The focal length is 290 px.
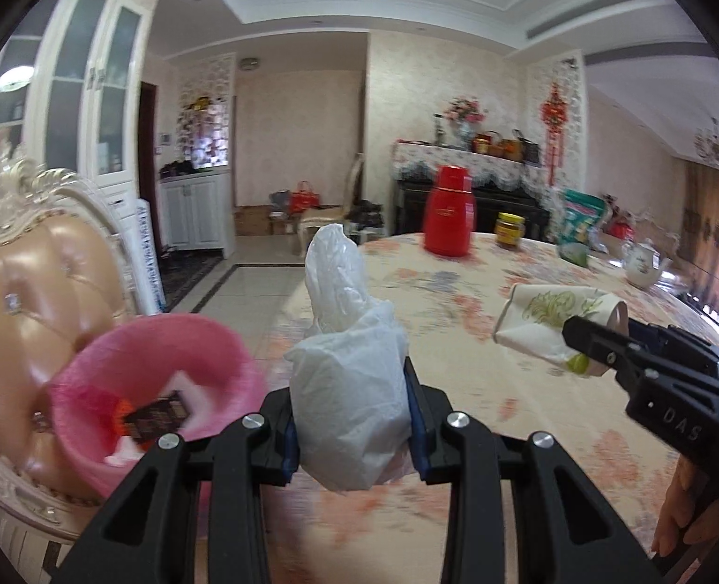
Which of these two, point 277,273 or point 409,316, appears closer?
point 409,316

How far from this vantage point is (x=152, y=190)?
7.861 ft

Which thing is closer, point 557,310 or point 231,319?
point 557,310

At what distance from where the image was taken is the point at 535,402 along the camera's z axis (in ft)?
0.850

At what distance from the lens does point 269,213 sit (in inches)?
150.25

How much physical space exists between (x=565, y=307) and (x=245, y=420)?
0.569 ft

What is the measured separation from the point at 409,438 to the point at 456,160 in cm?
266.1

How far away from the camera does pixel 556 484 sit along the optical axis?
46 millimetres

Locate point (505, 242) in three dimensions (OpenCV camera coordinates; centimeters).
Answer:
(47.4, -16.2, 84.6)

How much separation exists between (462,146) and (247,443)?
9.556 ft

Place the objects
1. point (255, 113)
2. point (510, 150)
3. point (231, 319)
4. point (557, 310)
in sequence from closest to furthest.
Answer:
point (557, 310), point (231, 319), point (510, 150), point (255, 113)

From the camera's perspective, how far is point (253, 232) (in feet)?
12.677

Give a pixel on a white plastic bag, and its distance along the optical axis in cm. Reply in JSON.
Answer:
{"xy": [353, 400], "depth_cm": 8.3}

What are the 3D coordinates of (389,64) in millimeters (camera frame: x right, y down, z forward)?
(297, -2229, 2180)

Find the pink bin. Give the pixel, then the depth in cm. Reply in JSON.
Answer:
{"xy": [161, 363], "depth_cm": 31.3}

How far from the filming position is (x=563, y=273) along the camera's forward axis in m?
0.670

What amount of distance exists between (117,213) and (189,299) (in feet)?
3.465

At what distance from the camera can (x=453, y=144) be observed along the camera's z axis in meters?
2.454

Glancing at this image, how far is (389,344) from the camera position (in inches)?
3.90
